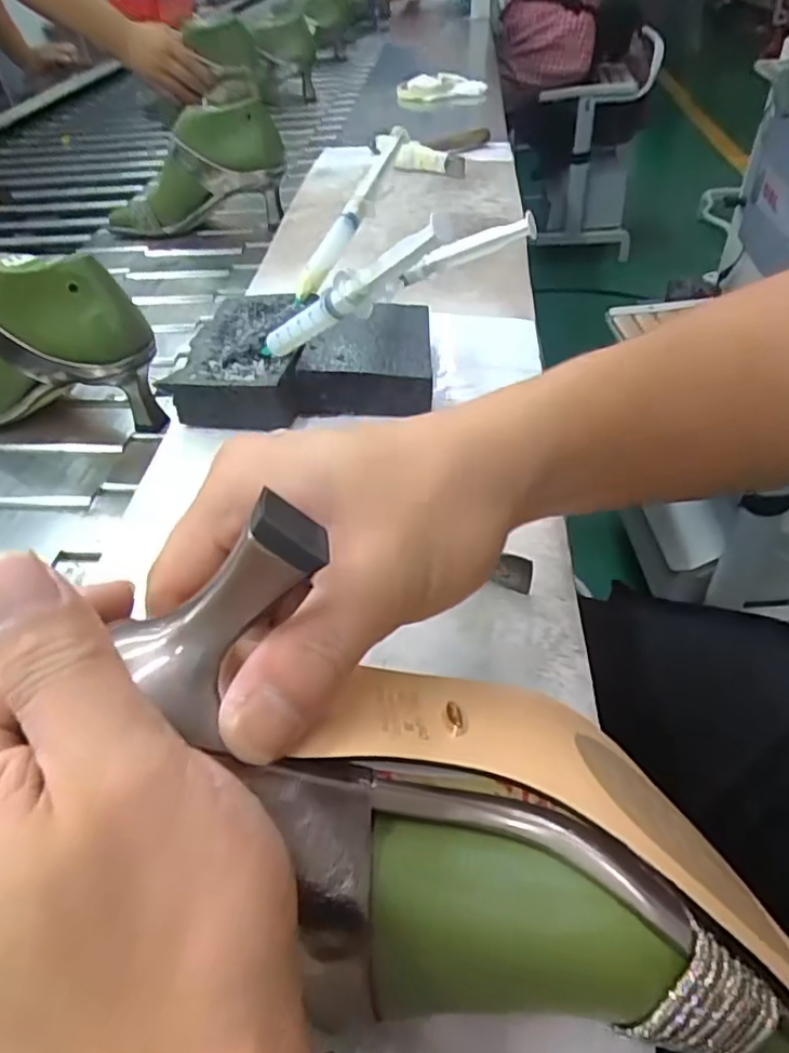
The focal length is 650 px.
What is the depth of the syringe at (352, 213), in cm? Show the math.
Endpoints: (404, 128), (299, 300)
Real size ≈ 15.2 cm
Size in pixels = sqrt((404 - 299)^2 + (300 - 128)^2) = 202 px
Distance = focal length * real size / size in pixels = 650 * 15.2 / 202 = 48.9 cm
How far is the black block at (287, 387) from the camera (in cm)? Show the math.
Endpoints: (157, 384), (432, 370)
Real size ≈ 19.0 cm
Size in pixels = sqrt((432 - 157)^2 + (384 - 370)^2) = 275 px
Distance = focal length * real size / size in pixels = 650 * 19.0 / 275 = 44.9 cm
